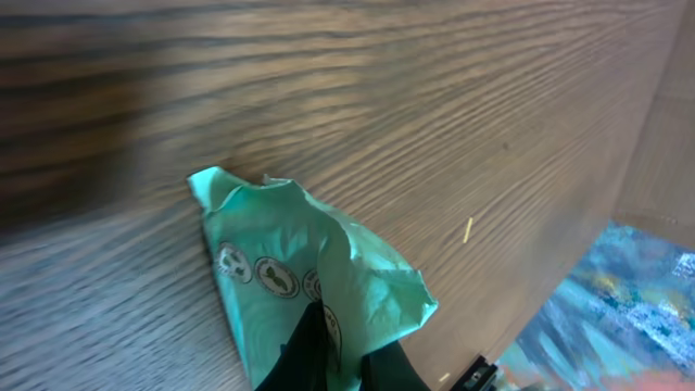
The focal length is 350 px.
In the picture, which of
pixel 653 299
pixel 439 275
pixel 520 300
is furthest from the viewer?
pixel 653 299

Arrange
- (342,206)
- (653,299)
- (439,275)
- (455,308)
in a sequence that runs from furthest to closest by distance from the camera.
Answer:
(653,299) → (455,308) → (439,275) → (342,206)

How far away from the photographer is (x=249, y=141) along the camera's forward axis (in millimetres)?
112

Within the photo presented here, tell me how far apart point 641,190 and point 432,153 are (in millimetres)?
562

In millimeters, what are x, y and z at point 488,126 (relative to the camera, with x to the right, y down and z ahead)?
(87, -41, 213)

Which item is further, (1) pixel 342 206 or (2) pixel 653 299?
(2) pixel 653 299

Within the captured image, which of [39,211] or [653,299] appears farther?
[653,299]

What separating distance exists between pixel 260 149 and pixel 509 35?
0.165 metres

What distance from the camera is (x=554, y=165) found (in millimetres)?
317

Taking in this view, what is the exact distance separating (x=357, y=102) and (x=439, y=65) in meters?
0.053

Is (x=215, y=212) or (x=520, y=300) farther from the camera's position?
(x=520, y=300)

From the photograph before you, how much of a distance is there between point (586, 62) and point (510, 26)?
0.478 feet

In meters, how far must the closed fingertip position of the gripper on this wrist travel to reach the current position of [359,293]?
0.027

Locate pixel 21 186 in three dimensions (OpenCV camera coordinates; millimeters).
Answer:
(-72, -2, 78)

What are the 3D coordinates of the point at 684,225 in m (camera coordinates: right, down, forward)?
(0.522, 0.048, 0.535)

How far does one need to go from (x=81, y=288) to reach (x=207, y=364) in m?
0.056

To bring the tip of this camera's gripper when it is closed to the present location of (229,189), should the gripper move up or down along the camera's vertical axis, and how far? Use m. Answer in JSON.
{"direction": "up", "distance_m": 0.036}

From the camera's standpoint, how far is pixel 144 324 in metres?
0.108

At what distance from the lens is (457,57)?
0.171 meters

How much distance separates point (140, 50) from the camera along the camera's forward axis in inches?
3.35

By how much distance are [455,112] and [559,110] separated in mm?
155

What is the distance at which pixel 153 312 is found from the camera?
4.27 inches

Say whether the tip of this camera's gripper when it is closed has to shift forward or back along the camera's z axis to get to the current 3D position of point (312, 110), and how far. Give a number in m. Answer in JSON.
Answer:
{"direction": "forward", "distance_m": 0.029}

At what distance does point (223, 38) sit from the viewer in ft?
0.318

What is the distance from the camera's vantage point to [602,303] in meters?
0.658

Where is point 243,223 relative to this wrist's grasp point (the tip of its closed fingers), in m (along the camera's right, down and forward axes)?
(-0.029, -0.026, 0.008)

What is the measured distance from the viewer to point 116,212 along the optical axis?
93 mm
